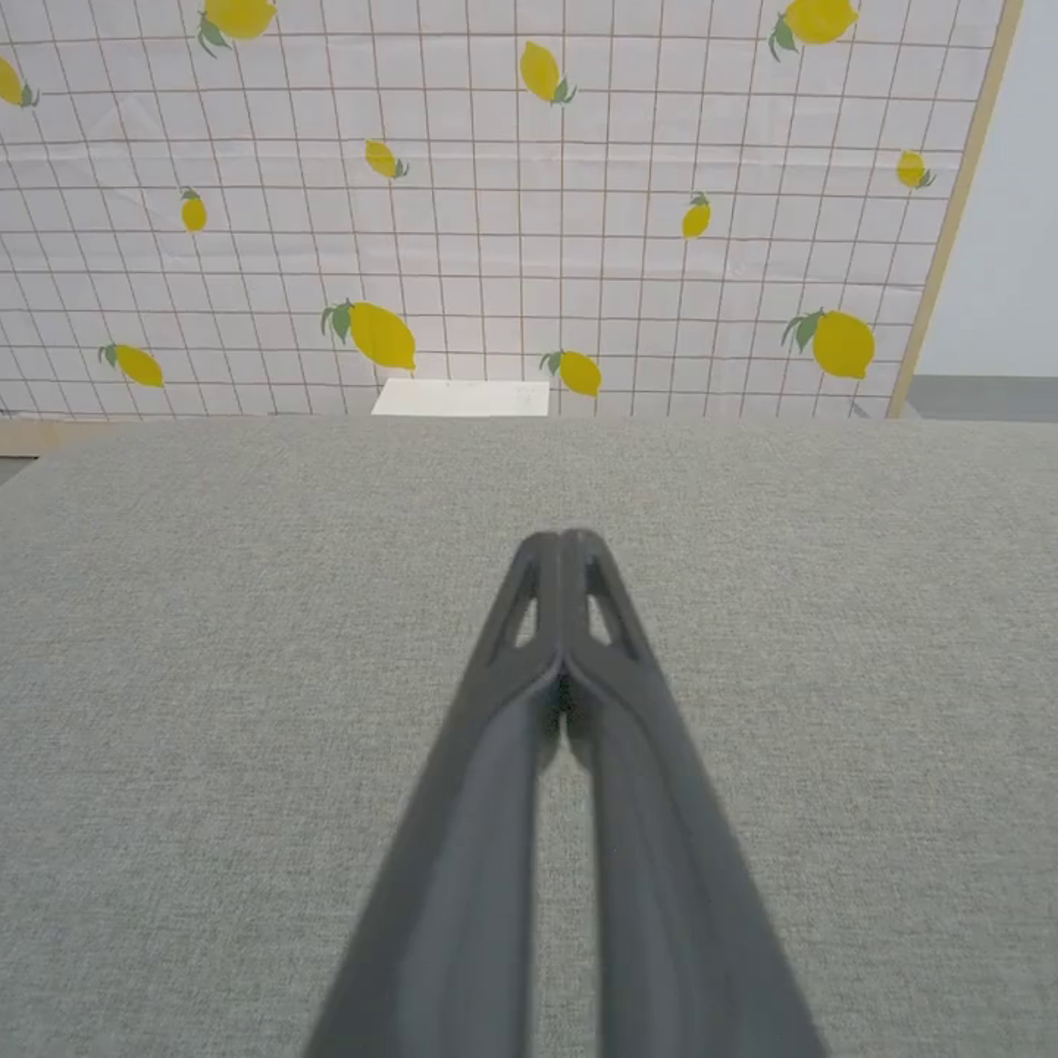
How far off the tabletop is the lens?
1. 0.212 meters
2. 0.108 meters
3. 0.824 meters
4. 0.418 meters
1. 0.212 meters
